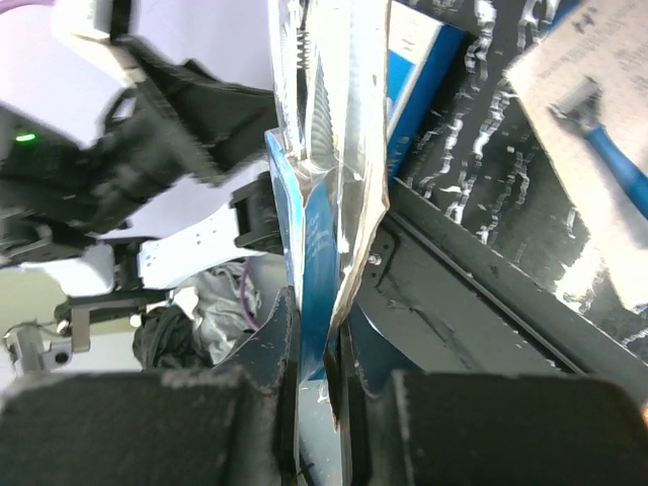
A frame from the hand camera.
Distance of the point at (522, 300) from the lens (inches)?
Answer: It's roughly 13.2 inches from the lens.
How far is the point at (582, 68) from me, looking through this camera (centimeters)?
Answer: About 25.2 centimeters.
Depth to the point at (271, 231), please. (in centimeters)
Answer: Looks like 41.6 centimeters.
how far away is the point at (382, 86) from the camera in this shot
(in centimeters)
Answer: Its depth is about 8.8 centimeters.
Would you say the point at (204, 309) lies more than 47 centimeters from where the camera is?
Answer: yes
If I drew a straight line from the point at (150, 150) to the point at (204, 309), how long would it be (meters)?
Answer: The distance is about 0.505 meters.
